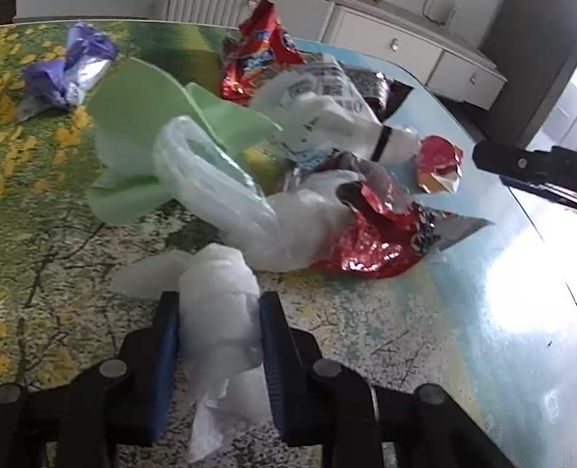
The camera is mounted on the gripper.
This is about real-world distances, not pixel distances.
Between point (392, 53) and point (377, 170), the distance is one hundred forty-three centimetres.
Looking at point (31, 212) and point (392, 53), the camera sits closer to point (31, 212).
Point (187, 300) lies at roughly eleven centimetres from the camera.
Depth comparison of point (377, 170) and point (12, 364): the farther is point (377, 170).
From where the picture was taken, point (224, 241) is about fourteen centimetres away.
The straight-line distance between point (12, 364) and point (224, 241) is ten centimetres.
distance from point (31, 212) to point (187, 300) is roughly nine centimetres
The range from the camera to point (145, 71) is ten centimetres.
